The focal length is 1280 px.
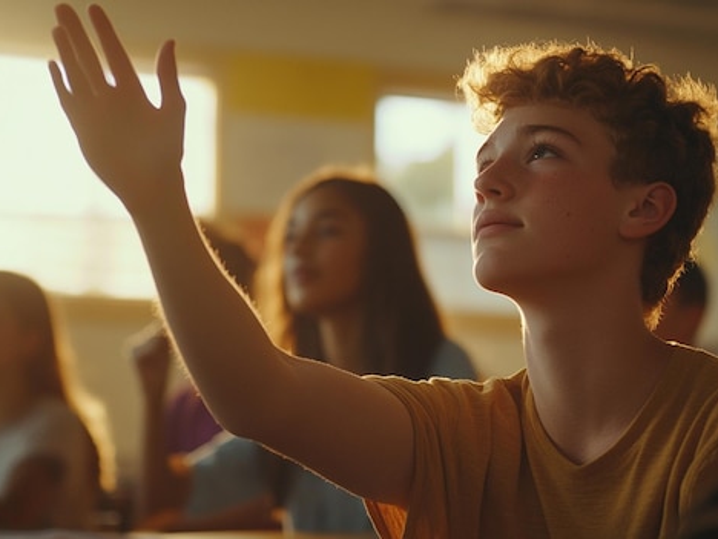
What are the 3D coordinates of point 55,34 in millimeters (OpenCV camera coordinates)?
(-261, -202, 1113)

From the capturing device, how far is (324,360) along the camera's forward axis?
249 centimetres

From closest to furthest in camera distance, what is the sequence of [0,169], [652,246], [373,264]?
[652,246], [373,264], [0,169]

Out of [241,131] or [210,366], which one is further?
[241,131]

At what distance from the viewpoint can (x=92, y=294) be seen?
511 cm

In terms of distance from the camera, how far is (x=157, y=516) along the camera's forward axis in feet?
9.40

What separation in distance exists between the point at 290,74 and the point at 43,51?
102 cm

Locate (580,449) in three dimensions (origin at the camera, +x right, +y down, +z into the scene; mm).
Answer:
(214, 173, 1229)

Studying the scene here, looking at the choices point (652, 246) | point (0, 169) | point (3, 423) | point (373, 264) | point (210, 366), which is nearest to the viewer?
point (210, 366)

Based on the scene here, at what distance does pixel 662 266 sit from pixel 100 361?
404 centimetres

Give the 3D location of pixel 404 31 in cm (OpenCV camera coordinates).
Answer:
(20, -105, 563)

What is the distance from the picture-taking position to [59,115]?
5.13 metres

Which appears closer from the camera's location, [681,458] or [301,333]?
[681,458]

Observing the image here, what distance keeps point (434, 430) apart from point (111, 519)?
2417 mm

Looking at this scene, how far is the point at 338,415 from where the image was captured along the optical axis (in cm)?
117

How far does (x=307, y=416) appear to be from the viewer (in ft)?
3.76

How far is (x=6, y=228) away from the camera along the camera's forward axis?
5.02 m

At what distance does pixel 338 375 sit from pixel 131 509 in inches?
113

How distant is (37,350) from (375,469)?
188 cm

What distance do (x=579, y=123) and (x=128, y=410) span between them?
407cm

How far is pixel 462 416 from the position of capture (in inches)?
50.2

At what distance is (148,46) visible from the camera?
5.21 meters
